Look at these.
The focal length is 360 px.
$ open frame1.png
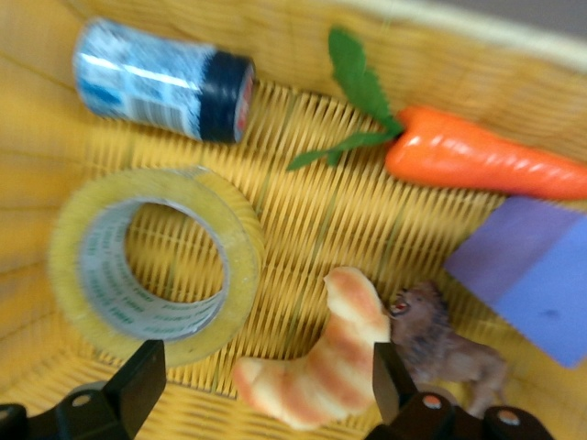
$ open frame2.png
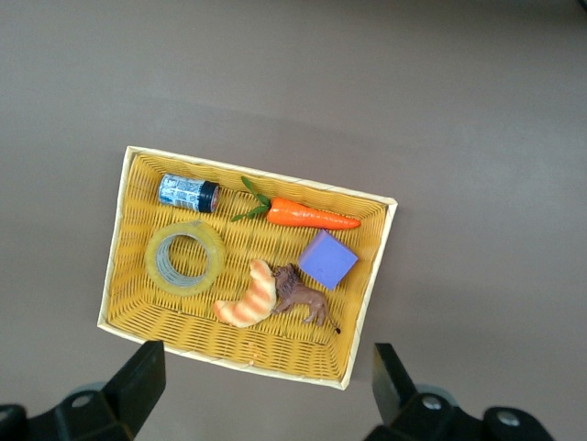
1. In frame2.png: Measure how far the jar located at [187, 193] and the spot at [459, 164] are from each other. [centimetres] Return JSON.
{"answer_cm": 41.6}
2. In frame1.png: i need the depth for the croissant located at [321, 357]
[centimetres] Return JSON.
{"answer_cm": 21.9}
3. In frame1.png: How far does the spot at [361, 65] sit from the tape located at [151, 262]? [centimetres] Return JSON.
{"answer_cm": 18.0}
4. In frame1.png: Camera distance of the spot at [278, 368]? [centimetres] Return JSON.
{"answer_cm": 23.4}
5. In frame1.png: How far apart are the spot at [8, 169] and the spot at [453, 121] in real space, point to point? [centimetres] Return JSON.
{"answer_cm": 24.1}
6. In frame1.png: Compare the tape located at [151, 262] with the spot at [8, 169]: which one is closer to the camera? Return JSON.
{"answer": "spot at [8, 169]"}
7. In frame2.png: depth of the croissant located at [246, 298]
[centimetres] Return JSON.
{"answer_cm": 54.9}
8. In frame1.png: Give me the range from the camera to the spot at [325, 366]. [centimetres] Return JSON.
{"answer_cm": 21.5}
